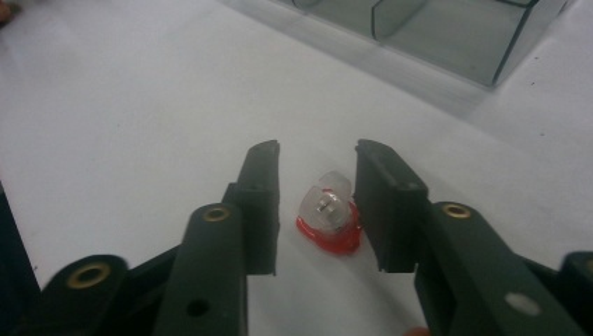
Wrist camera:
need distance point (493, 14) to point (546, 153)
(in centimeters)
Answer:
5.6cm.
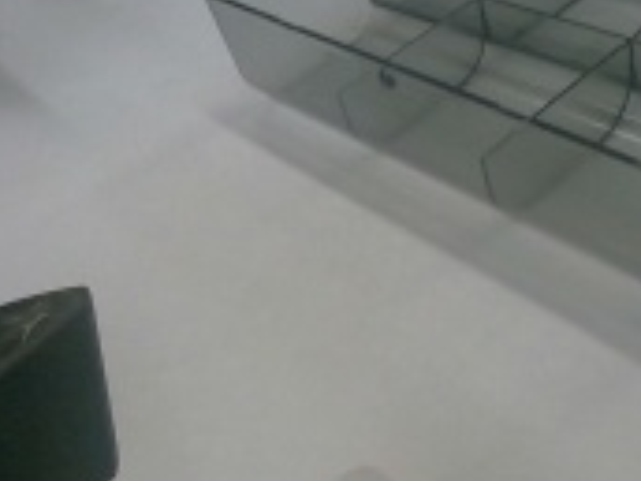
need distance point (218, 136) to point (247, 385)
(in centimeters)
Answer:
11.7cm.
